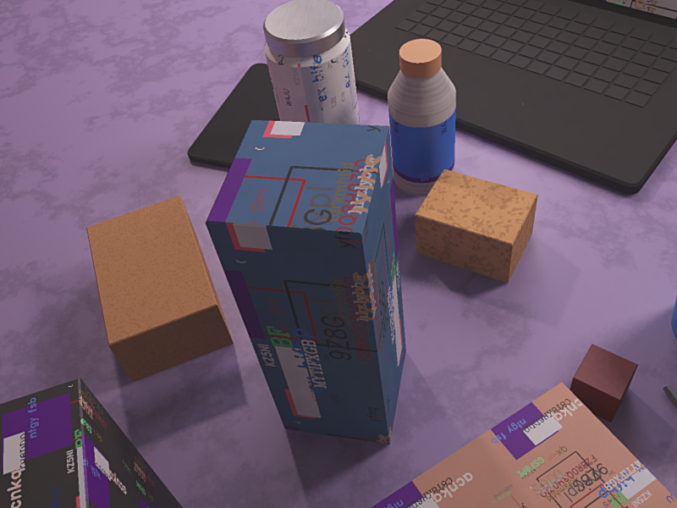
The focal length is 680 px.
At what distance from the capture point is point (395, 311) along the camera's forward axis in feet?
1.30

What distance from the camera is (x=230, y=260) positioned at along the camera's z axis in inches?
12.13

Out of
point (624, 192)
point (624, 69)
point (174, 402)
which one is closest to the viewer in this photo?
point (174, 402)

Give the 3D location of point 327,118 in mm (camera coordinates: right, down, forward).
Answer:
(-9, -107, 533)

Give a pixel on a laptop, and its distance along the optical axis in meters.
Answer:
(546, 76), 0.626 meters

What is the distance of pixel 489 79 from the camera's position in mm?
634

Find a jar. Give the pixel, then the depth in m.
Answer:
[310,63], 0.496 m

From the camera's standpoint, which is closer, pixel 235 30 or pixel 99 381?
pixel 99 381

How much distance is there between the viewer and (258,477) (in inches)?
16.53

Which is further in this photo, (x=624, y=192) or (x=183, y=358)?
(x=624, y=192)

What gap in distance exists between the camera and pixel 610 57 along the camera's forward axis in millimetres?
634

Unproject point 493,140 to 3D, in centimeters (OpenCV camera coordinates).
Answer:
(13.5, -9.8, 59.0)

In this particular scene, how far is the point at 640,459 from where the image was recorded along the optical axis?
40.0 centimetres

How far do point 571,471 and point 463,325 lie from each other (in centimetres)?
13.3

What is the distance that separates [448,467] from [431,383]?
0.08 meters

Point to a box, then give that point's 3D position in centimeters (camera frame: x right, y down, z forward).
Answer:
(476, 224), at (9.7, -2.1, 47.6)

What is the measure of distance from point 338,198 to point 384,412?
156 mm

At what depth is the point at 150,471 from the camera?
34.8cm

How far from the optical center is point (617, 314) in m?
0.47

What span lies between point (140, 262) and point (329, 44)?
0.21 metres

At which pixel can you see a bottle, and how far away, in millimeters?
(421, 118), 501 millimeters
